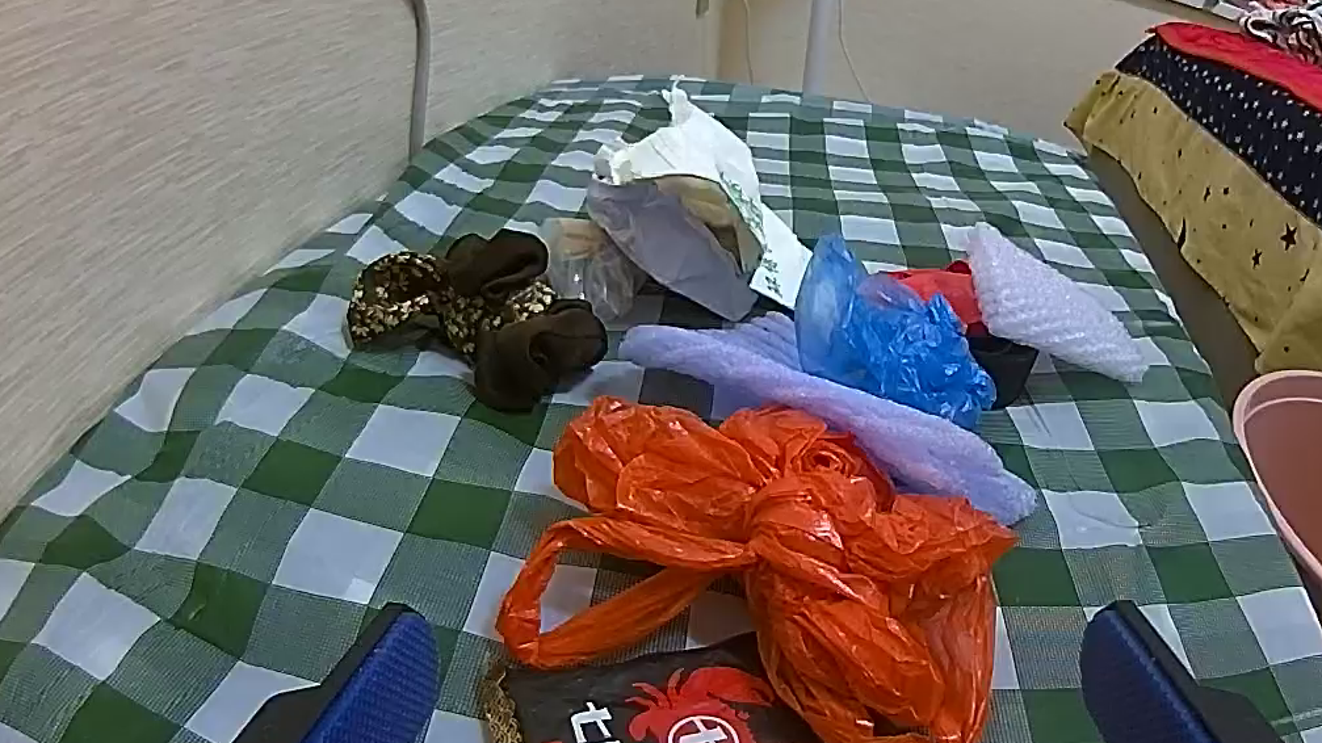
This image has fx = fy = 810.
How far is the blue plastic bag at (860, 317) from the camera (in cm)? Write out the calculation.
True size ≈ 7.0 cm
Opposite edges: (797, 296), (974, 357)
Apparent size = sqrt((974 - 797)^2 + (357 - 296)^2) = 187 px
Depth = focal length * true size / apparent size = 810 * 7.0 / 187 = 30.3 cm
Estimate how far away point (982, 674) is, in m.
0.188
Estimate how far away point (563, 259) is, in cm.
33.3
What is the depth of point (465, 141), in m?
0.498
